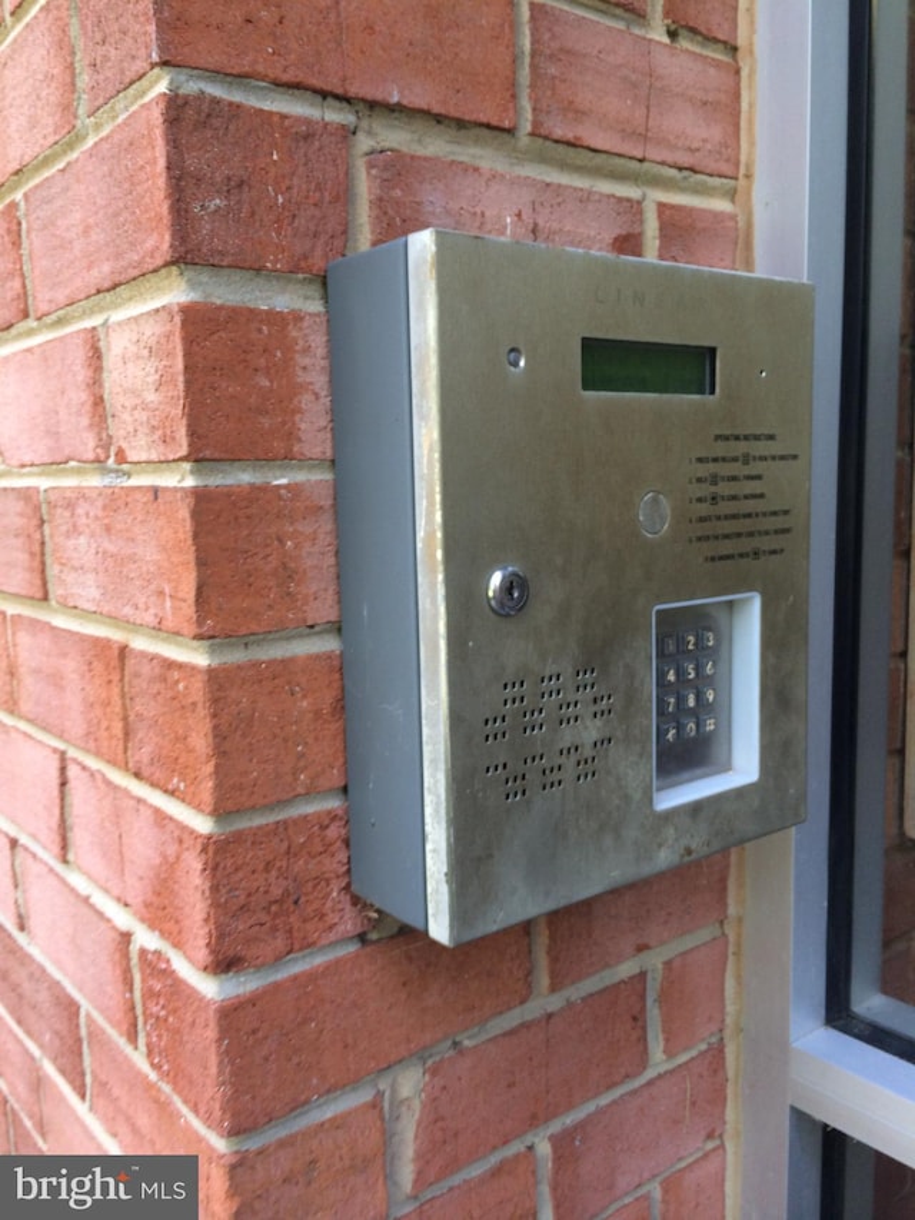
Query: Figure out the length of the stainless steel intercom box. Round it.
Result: 0.29 m.
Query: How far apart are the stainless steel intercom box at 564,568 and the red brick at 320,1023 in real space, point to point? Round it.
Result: 0.24 m.
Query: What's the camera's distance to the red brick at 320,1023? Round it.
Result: 0.75 m.
